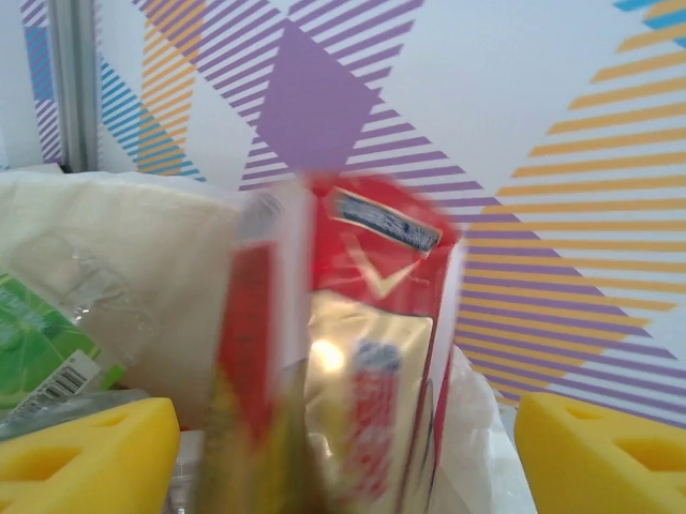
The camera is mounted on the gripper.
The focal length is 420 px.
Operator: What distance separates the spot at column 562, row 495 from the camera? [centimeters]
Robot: 7.6 centimeters
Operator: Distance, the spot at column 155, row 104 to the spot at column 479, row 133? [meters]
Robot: 0.343 meters
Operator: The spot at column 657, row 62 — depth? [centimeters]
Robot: 15.4 centimeters
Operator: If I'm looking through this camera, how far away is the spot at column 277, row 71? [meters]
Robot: 0.288 meters
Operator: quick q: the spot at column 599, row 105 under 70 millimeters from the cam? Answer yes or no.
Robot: no
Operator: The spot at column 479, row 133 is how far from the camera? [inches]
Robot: 8.2 inches
